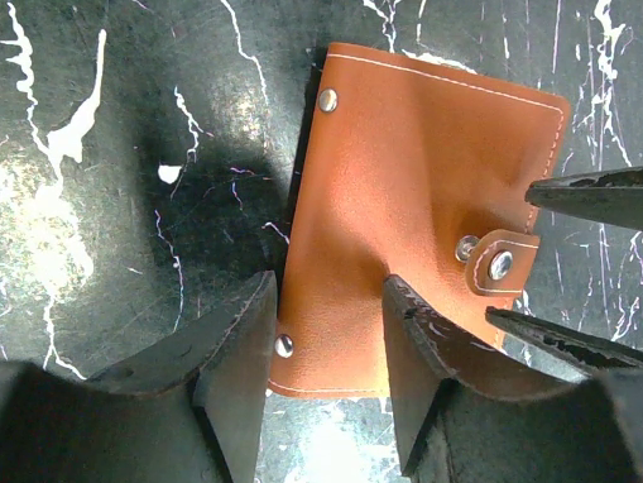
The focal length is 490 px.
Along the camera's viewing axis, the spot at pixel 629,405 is 33 millimeters out.
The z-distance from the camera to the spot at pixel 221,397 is 78 millimeters.
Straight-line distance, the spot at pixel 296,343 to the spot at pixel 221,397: 75 millimeters.
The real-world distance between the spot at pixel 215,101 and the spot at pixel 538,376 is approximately 105 millimeters.
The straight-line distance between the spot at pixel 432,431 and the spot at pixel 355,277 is 75 millimeters.
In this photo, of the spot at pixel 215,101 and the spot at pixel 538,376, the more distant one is the spot at pixel 215,101.
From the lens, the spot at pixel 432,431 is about 76 millimeters away.
